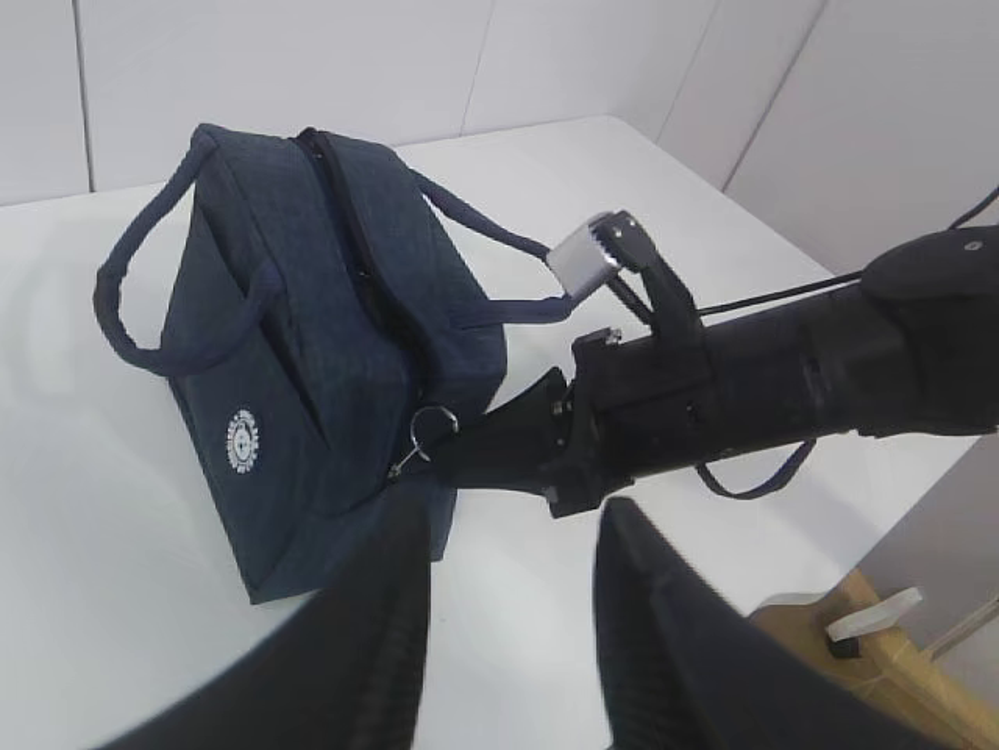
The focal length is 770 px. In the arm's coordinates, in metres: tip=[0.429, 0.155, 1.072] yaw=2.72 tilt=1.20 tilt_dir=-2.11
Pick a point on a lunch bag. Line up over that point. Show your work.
Lunch bag: pixel (295, 360)
Where the gripper would land: below the picture
Error right in the picture ≈ -0.051 m
Error up in the picture ≈ 0.190 m
Picture right, in the arm's axes = (cos(yaw), sin(yaw)) = (cos(2.72), sin(2.72)) = (-0.912, 0.409)
Picture up, in the arm's axes = (-sin(yaw), cos(yaw)) = (-0.409, -0.912)
Move = error right × picture right + error up × picture up = -0.051 × (-0.912, 0.409) + 0.190 × (-0.409, -0.912) = (-0.031, -0.194) m
New position = tip + move = (0.429, 0.155) + (-0.031, -0.194) = (0.398, -0.039) m
Length of the move = √((-0.031)² + (-0.194)²) = 0.196 m
Lined up to begin with (within 0.02 m)? 0.196 ≥ 0.02, so no
